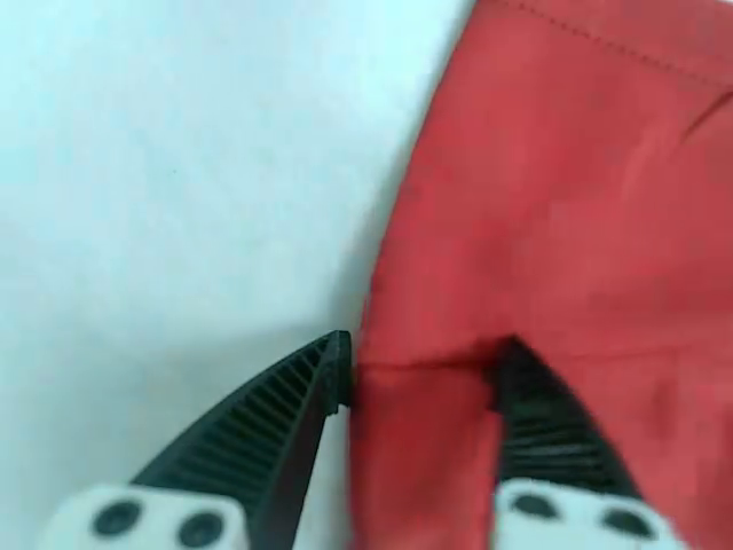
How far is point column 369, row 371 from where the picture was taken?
About 13.1cm.
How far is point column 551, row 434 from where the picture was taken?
About 9.3cm.
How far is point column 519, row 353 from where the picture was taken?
About 12.2cm.
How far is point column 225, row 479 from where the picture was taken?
About 8.5cm.
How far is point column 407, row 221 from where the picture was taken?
About 12.7cm.
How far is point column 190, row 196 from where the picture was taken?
About 12.9cm.
